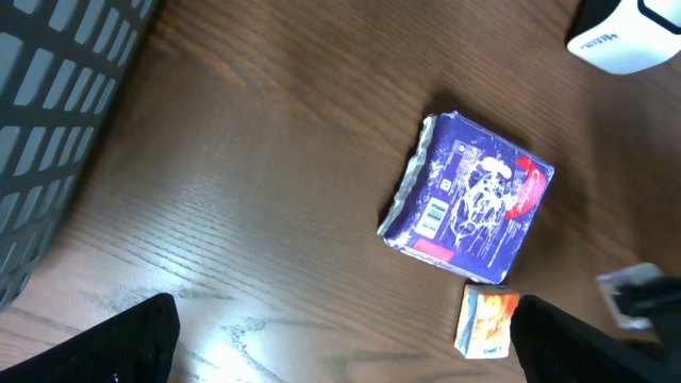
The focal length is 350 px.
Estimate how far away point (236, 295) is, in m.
0.322
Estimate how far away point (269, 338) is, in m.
0.335
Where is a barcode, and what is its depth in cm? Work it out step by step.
Location: (431, 219)
Edges: (423, 234), (440, 200)
Apparent size = √((440 − 423)² + (234 − 200)²) = 38 px
Actual size ≈ 3.3 cm
Depth = focal length × actual size / apparent size = 350 × 3.3 / 38 = 30.4 cm
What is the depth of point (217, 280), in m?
0.316
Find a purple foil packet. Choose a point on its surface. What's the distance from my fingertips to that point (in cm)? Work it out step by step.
Where the fingertips would meet: at (339, 314), depth ≈ 9.5 cm
Purple foil packet: at (476, 181), depth ≈ 30.0 cm
Forward = object depth − fingertip depth = 30.0 − 9.5 = 20.5 cm
Right of the fingertips ≈ 11.7 cm
Down from the fingertips ≈ -4.3 cm
Total distance = √(forward² + right² + down²) = √(20.5² + 11.7² + (-4.3)²) = 24.0 cm
